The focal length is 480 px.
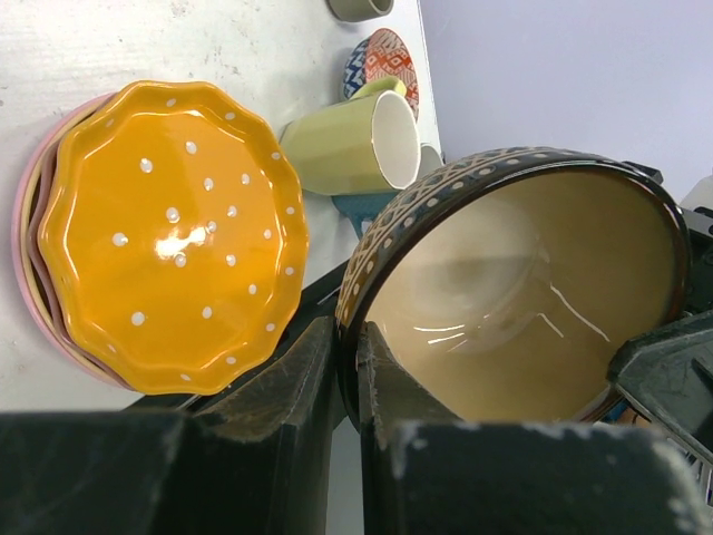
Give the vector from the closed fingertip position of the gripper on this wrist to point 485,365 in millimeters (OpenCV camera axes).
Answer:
(52, 19, 35)

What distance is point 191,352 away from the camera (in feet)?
1.036

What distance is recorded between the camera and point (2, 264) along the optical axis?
0.268 metres

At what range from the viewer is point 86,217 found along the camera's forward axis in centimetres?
25.7

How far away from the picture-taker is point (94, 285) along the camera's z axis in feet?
0.861

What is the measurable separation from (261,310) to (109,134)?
0.524 ft

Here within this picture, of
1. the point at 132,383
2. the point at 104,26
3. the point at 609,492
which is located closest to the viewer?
the point at 609,492

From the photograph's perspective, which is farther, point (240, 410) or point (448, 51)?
point (448, 51)

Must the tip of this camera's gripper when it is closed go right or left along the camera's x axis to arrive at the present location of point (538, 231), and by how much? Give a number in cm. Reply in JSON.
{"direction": "right", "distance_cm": 6.6}

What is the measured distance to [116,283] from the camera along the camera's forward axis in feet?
0.895

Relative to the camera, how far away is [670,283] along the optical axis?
15.1 cm

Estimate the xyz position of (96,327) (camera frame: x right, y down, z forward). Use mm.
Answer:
(-141, 32, 262)

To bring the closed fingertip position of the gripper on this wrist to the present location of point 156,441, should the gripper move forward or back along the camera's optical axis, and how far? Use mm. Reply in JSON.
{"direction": "back", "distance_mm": 117}

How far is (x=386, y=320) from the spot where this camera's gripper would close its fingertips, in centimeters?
3.0

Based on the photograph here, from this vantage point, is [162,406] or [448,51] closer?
[162,406]

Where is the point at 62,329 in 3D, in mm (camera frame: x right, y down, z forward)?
(-154, 32, 253)

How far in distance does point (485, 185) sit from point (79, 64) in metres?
0.295

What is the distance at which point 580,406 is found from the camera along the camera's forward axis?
17.3 cm

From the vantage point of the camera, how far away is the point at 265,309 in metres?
0.371

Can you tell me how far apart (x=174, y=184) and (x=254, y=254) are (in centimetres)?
8.1

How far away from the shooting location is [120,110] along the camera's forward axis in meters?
0.262

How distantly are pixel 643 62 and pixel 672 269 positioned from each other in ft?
2.066

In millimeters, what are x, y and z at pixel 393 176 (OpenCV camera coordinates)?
(32, -77, 410)

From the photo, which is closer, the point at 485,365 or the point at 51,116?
the point at 485,365

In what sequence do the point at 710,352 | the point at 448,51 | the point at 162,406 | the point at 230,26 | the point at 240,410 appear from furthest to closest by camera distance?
the point at 448,51 → the point at 230,26 → the point at 162,406 → the point at 710,352 → the point at 240,410

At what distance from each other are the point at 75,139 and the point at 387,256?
20.0cm

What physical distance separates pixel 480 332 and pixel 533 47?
65.1 cm
